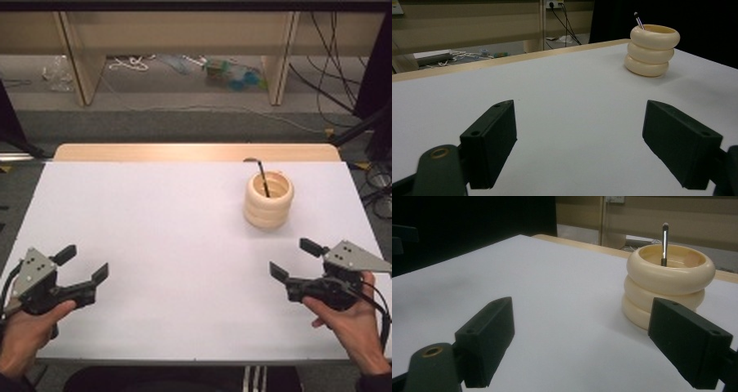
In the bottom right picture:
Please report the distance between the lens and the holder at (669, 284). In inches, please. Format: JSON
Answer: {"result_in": 7.9}
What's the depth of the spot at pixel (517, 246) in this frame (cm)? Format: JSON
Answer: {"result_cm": 58.2}
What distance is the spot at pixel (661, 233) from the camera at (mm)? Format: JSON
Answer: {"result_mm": 1486}
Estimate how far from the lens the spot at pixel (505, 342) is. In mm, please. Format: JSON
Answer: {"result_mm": 84}
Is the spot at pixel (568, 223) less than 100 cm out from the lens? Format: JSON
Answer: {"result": false}
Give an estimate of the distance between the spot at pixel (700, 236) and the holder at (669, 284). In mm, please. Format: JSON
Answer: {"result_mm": 1486}
